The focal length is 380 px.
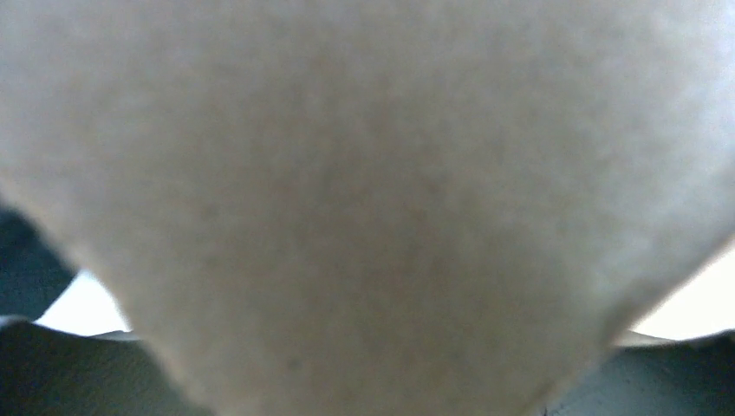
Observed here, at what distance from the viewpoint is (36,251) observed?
0.158 meters

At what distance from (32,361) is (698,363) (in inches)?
2.80

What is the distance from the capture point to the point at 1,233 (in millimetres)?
154

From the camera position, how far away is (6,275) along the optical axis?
155mm

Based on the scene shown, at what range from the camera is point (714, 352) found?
0.040m

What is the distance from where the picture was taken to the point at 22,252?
0.157m

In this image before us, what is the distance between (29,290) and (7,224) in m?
0.029

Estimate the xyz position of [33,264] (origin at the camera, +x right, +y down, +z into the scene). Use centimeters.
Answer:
(-14.5, 2.4, 15.8)

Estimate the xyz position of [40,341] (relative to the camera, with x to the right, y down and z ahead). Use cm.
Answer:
(-3.6, 1.4, 4.0)

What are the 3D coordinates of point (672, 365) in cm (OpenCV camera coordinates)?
(3.6, 1.9, 4.4)

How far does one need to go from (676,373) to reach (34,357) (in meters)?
0.071

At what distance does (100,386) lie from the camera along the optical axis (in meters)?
0.047

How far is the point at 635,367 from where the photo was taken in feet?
0.158

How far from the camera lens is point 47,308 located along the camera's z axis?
0.162 m

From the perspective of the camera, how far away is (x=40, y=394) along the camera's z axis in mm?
39
